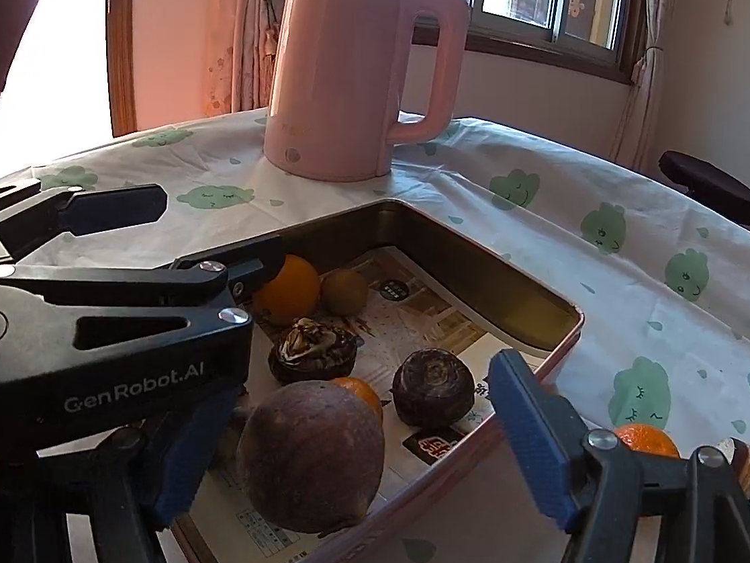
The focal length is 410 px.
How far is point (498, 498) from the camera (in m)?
0.144
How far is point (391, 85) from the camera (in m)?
0.371
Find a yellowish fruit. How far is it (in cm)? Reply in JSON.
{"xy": [287, 298], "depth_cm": 21.2}
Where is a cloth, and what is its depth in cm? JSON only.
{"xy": [705, 320], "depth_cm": 25.0}
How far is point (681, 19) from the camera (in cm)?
153.2
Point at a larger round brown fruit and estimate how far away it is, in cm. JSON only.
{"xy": [313, 444], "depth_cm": 9.5}
